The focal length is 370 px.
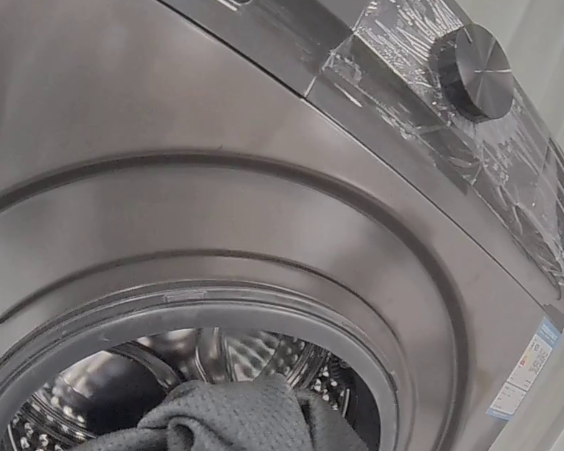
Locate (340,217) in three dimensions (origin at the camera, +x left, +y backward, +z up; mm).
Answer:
(-32, -207, 5)

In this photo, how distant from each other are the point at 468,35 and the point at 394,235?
126mm

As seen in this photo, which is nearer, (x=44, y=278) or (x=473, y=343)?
(x=44, y=278)

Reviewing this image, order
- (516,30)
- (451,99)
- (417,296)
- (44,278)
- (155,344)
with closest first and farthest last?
1. (44,278)
2. (451,99)
3. (417,296)
4. (155,344)
5. (516,30)

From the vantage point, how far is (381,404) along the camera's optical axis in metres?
0.244

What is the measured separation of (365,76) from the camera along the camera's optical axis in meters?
0.178

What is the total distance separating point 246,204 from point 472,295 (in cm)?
17.8

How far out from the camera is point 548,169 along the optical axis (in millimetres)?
253

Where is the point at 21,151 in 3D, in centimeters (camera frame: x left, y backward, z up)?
(10.8, -13.7, 3.2)

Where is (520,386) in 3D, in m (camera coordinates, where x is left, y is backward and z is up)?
(-0.240, -0.310, -0.160)

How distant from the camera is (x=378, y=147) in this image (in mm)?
192

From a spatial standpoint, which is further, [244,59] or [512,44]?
[512,44]

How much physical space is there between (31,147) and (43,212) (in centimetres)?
3.1

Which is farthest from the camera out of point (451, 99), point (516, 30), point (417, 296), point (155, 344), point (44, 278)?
point (516, 30)

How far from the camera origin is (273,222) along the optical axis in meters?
0.195

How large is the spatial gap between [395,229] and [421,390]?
5.71 inches

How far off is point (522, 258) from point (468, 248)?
0.222ft

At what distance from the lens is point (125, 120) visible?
0.150 meters

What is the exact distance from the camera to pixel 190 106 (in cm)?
15.8

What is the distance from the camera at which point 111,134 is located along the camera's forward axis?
0.149 m

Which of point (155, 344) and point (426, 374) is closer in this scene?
point (426, 374)

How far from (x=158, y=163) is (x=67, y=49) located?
6.3cm

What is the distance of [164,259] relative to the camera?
0.591ft
